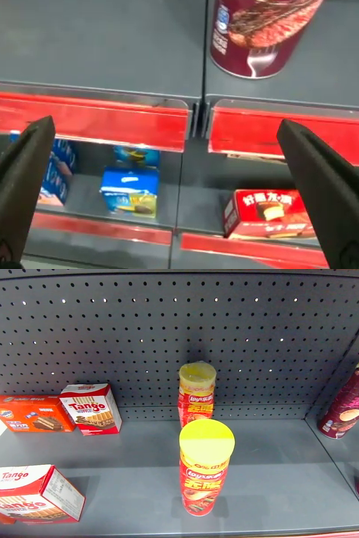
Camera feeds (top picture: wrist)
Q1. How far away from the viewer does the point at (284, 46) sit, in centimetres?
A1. 22.2 centimetres

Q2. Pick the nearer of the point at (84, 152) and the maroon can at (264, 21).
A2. the maroon can at (264, 21)

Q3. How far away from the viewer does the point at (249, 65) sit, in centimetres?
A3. 23.4 centimetres

